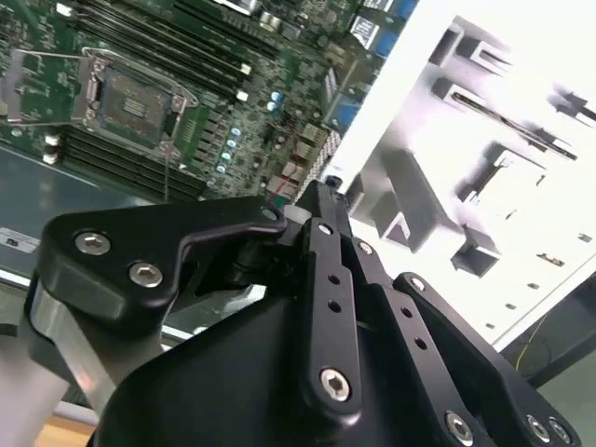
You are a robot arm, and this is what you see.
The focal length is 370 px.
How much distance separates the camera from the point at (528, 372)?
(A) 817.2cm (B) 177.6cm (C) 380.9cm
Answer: B
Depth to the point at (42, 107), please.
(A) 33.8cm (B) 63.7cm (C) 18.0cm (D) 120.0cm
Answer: A
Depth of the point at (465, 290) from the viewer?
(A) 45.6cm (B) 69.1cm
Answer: A
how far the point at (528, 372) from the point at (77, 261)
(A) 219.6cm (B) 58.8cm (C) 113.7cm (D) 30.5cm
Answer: A
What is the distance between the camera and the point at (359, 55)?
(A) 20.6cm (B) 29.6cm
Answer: A
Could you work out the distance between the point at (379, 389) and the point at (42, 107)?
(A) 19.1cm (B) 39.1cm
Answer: B
